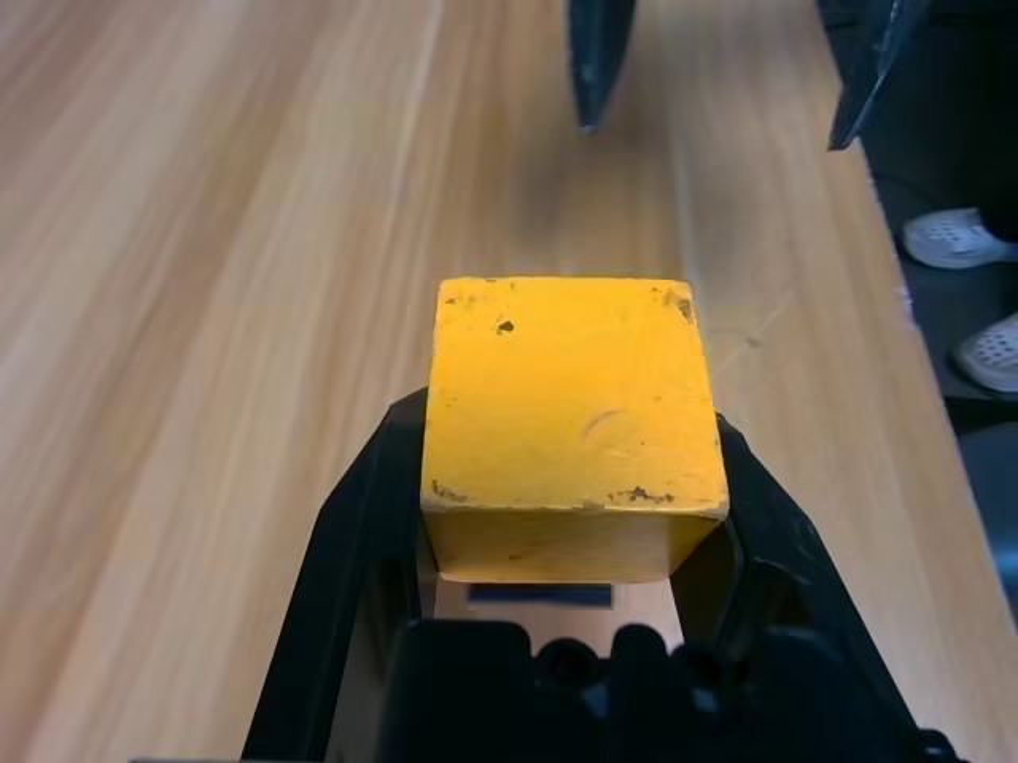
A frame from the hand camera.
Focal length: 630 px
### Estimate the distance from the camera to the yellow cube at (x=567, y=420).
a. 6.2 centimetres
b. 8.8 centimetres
b. 8.8 centimetres

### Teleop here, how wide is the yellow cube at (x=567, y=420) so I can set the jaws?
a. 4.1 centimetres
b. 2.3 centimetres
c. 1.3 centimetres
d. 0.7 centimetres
a. 4.1 centimetres

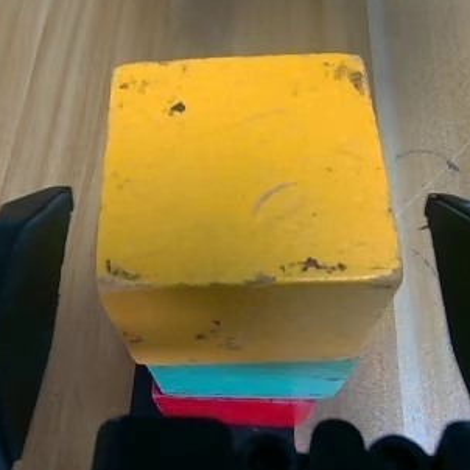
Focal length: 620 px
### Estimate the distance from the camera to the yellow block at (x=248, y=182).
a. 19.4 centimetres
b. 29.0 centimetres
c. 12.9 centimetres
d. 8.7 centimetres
d. 8.7 centimetres

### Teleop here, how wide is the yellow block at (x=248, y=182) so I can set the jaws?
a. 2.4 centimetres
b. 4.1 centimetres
b. 4.1 centimetres

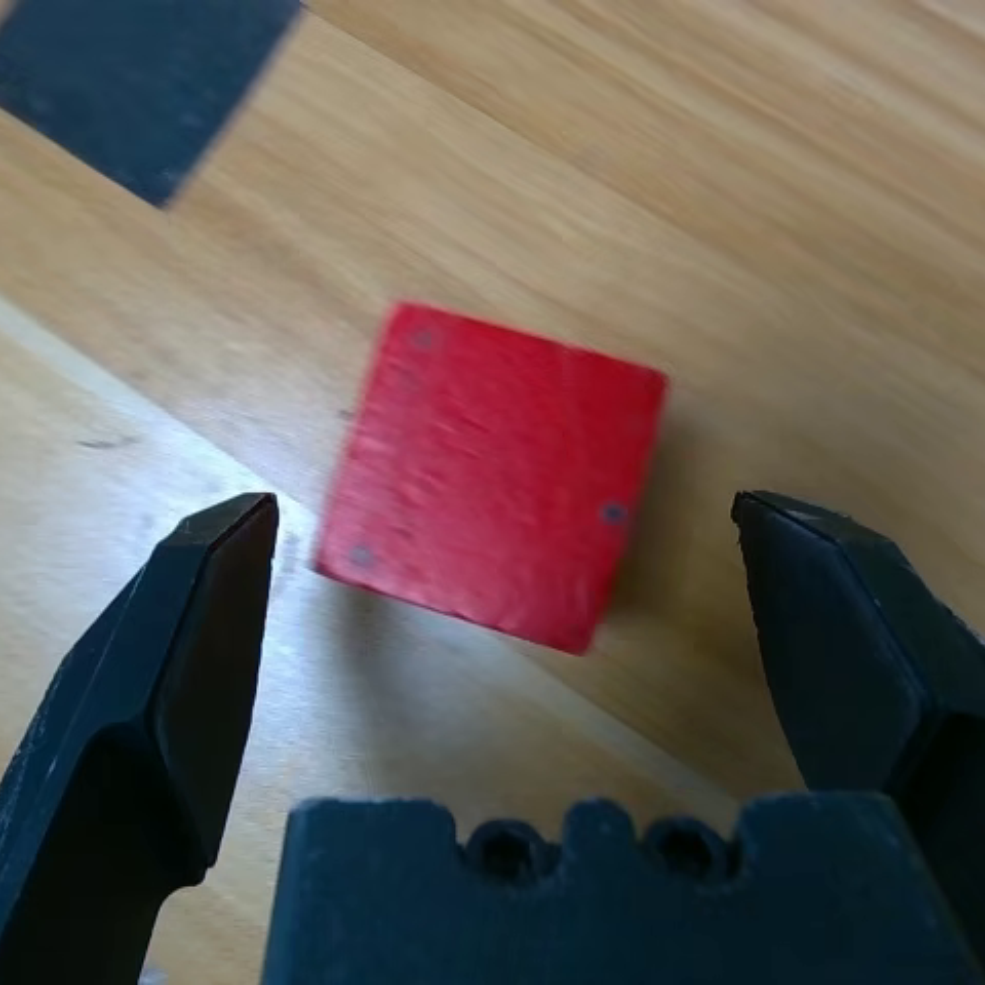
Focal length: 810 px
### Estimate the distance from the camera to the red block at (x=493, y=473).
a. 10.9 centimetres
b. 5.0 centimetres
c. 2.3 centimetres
a. 10.9 centimetres

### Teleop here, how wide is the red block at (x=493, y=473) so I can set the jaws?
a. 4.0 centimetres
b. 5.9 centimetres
a. 4.0 centimetres

